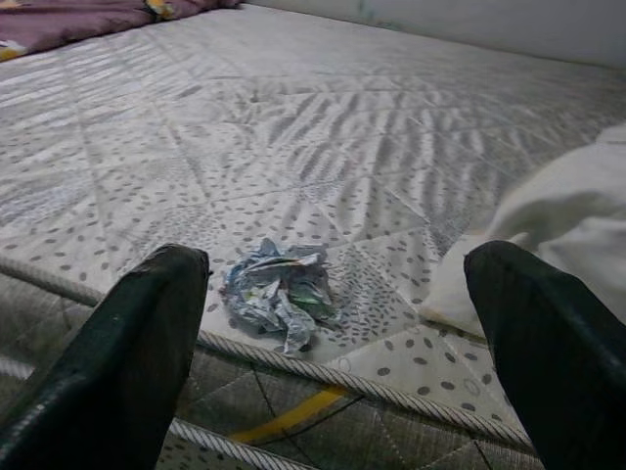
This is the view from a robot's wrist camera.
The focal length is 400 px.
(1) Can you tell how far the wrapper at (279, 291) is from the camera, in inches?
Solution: Depth: 10.2 inches.
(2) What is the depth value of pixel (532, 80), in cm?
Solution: Roughly 93.1 centimetres.
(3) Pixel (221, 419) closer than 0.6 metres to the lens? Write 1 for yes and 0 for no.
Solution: 1
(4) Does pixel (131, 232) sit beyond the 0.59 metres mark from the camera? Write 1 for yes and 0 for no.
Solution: 0
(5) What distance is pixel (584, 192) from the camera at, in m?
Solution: Depth: 0.263 metres.
